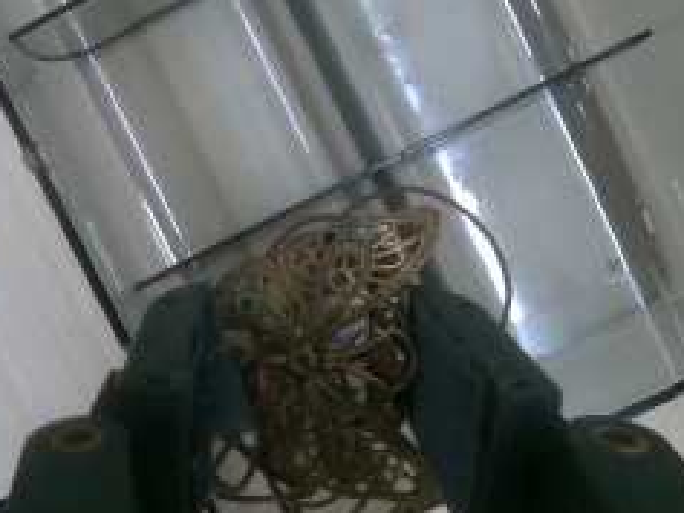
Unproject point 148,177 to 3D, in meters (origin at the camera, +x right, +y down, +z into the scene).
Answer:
(-0.049, -0.020, 0.155)

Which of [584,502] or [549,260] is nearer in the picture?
[584,502]

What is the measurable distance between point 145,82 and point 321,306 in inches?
3.13

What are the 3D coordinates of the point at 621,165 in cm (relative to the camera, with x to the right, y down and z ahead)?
(6.8, -2.2, 16.8)

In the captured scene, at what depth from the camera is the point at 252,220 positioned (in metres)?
0.158

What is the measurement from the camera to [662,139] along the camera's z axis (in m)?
0.169

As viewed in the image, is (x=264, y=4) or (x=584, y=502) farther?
(x=264, y=4)

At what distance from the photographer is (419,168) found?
0.534 feet

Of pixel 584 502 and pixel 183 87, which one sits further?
pixel 183 87

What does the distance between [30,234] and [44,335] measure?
2.6 cm

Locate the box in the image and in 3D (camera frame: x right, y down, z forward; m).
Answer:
(116, 131), at (-0.057, -0.032, 0.154)

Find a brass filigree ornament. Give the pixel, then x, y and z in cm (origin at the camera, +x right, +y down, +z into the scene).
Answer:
[333,335], at (-0.2, 1.4, 11.4)

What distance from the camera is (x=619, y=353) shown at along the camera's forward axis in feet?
0.562

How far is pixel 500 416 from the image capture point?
0.074m

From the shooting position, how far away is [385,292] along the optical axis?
113 millimetres

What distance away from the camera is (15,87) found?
151 millimetres

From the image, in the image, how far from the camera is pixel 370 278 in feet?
0.378

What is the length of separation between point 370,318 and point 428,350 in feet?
0.061

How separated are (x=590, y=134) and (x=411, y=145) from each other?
44 millimetres
